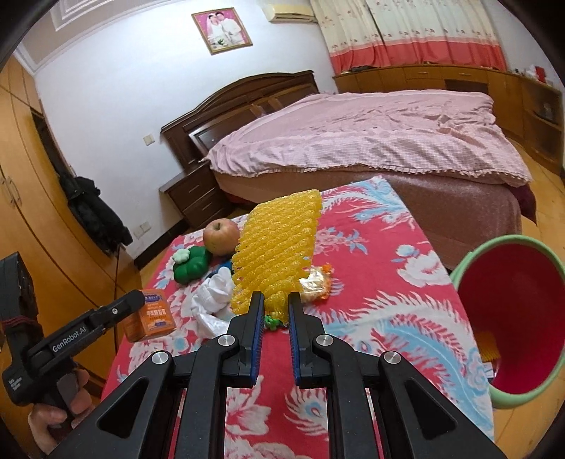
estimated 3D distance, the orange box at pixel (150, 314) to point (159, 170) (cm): 192
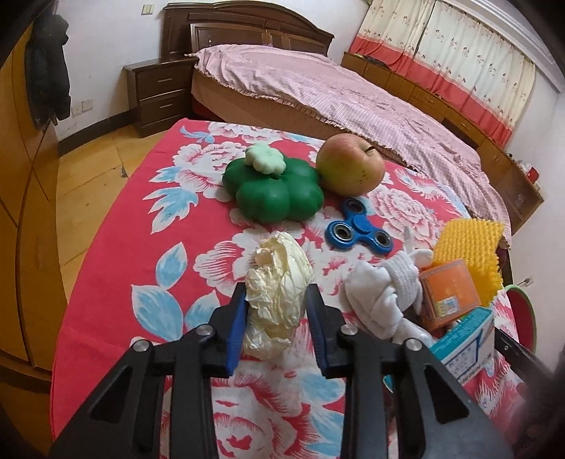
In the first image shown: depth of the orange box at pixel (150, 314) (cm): 18
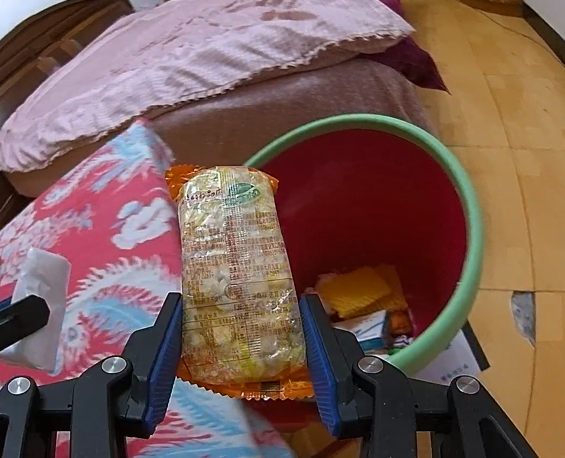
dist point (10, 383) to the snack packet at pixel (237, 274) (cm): 8
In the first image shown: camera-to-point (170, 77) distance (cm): 143
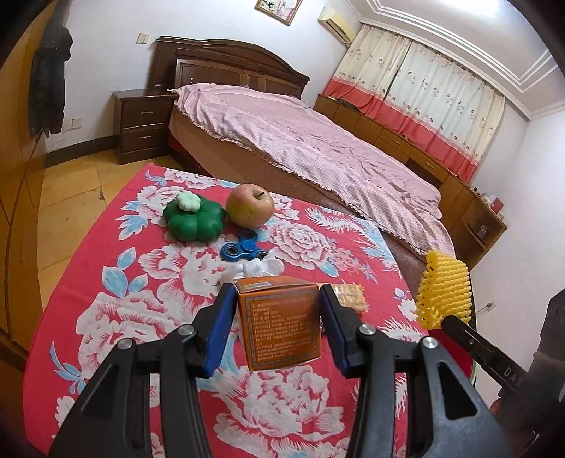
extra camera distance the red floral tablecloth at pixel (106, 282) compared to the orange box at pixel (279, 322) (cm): 9
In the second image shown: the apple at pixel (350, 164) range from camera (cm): 19
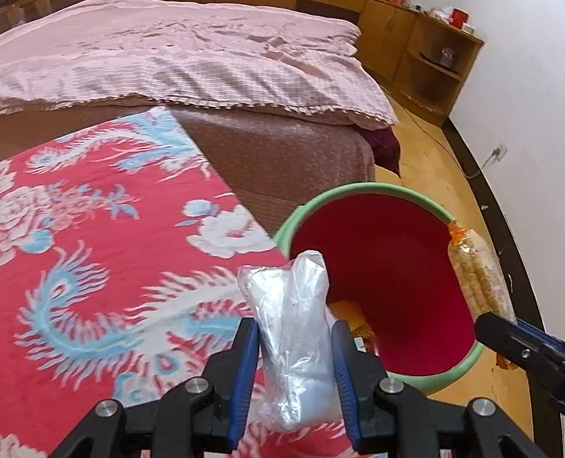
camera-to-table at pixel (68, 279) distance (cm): 20
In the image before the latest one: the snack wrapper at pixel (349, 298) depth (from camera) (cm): 28
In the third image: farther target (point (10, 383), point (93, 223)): point (93, 223)
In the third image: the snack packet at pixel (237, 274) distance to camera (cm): 11
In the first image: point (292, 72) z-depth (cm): 217
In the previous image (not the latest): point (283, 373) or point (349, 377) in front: point (349, 377)
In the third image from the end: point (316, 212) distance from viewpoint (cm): 37
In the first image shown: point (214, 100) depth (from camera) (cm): 174
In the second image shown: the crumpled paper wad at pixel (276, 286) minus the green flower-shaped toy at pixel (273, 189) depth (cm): -6
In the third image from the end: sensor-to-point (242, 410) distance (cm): 17
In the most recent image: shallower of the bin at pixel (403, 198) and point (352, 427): point (352, 427)
